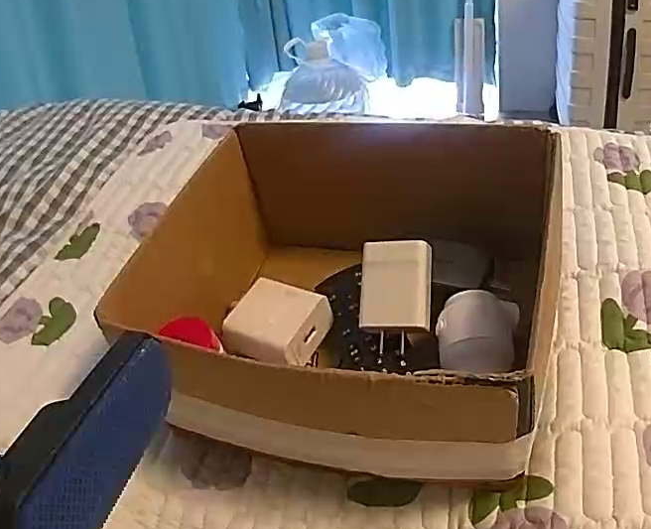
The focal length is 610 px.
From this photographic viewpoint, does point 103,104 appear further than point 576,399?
Yes

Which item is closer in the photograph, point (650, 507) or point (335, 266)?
point (650, 507)

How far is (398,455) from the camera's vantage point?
284 millimetres

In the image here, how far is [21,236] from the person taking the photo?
483 millimetres

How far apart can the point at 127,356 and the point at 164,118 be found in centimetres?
56.6

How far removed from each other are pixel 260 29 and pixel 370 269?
2.07 m

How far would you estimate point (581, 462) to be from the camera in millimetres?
291

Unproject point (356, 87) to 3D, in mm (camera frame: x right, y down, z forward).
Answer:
(80, -480, 1623)

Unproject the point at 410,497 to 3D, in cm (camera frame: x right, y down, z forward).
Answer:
(4.2, 13.0, 32.0)

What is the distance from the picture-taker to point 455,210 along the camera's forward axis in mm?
401

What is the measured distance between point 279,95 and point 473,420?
62.31 inches

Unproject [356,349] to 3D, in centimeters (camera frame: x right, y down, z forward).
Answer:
(1.8, 5.2, 37.0)

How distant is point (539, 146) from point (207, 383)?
233mm

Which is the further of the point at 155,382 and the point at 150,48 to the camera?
the point at 150,48

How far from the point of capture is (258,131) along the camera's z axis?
0.41 m

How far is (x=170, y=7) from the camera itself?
1.69m

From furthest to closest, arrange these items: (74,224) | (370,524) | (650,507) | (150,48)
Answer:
1. (150,48)
2. (74,224)
3. (370,524)
4. (650,507)

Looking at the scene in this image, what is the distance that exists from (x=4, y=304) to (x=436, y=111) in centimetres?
199.9

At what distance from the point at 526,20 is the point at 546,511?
1.98 m

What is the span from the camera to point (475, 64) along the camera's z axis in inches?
81.57

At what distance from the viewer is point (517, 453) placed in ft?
0.88

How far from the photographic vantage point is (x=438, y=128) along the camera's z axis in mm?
362

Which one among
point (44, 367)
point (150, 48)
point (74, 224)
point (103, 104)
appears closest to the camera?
point (44, 367)
